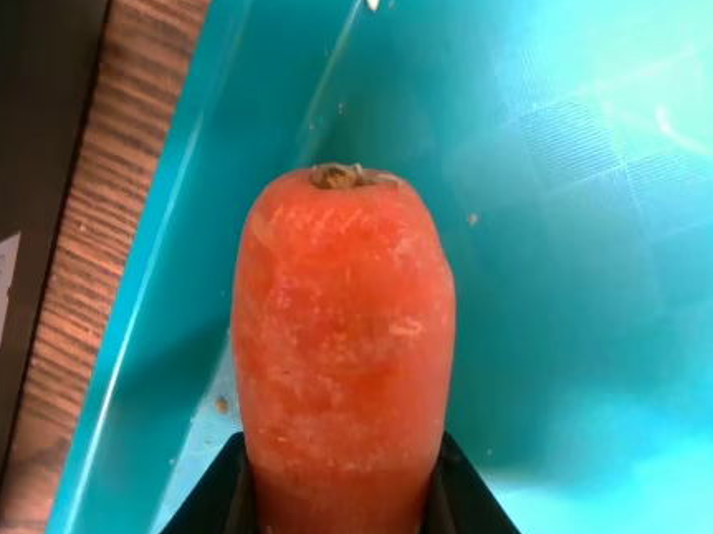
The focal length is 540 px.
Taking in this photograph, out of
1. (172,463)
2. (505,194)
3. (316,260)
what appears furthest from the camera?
(172,463)

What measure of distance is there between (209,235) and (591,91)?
65mm

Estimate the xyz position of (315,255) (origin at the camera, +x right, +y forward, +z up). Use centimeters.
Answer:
(-0.5, 6.5, 0.1)

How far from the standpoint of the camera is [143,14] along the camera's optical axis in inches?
3.51

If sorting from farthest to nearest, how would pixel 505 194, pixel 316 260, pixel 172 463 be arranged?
pixel 172 463
pixel 505 194
pixel 316 260

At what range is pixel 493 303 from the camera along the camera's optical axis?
93 millimetres

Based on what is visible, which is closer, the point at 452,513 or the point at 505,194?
the point at 452,513

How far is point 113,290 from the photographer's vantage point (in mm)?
102

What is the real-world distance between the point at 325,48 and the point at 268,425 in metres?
0.06

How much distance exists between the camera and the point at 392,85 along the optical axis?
3.40 inches

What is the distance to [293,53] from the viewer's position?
0.09 metres

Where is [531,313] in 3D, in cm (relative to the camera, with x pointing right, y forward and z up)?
(3.0, 9.3, -0.8)

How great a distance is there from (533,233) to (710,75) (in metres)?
0.03

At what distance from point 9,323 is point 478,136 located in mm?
87

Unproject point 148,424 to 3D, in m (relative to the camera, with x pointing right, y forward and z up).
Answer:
(-0.039, 0.100, -0.030)

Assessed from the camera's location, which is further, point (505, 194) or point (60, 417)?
point (60, 417)

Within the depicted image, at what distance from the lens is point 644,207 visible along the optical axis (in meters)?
0.09

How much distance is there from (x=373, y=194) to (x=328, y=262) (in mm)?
11

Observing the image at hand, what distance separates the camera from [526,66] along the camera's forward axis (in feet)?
0.28

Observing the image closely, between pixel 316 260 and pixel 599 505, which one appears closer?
pixel 316 260

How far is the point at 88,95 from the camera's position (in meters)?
0.09

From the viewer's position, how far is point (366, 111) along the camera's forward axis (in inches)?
3.46
